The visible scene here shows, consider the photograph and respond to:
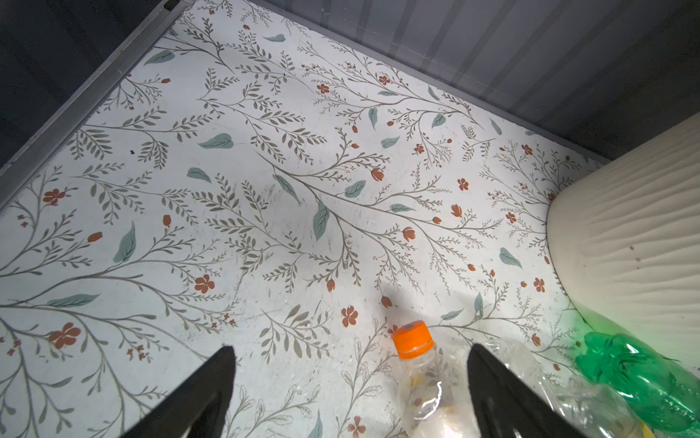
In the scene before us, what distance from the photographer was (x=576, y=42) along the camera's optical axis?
32.2 centimetres

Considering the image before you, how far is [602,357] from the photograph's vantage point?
243mm

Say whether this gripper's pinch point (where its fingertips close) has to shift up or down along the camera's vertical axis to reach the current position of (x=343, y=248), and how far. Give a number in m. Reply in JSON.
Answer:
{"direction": "up", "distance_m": 0.024}

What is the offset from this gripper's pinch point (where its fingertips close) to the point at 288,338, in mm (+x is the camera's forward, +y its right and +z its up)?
(114, -52, -43)

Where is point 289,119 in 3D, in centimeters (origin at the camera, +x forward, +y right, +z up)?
(28.4, -7.1, 10.7)

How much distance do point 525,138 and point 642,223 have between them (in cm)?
19.4

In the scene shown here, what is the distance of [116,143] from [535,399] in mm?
332

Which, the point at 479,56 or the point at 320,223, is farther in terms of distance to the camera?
the point at 479,56

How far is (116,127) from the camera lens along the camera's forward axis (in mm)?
233

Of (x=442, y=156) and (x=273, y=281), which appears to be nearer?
(x=273, y=281)

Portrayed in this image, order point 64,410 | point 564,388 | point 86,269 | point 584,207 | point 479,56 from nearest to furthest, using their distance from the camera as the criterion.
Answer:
point 64,410 < point 86,269 < point 564,388 < point 584,207 < point 479,56

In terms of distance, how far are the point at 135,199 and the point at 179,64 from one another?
15.6 centimetres

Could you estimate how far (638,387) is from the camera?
8.66 inches

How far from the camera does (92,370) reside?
17.2cm

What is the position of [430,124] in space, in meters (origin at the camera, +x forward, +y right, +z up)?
(0.338, 0.110, 0.121)

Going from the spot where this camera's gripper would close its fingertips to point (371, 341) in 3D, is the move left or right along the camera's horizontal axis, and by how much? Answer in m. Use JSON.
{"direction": "right", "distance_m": 0.020}

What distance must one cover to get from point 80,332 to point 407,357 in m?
0.240

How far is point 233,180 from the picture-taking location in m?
0.243

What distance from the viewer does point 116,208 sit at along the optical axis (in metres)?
0.210

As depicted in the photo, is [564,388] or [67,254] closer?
[67,254]

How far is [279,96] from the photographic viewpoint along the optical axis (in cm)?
29.2

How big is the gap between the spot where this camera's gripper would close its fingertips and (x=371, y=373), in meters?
0.144

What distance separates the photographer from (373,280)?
0.801 ft

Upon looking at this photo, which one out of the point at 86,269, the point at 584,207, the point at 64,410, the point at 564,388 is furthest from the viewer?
the point at 584,207

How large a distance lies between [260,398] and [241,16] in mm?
404

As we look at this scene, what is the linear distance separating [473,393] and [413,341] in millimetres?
102

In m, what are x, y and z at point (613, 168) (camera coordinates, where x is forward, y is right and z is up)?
(0.276, 0.296, 0.053)
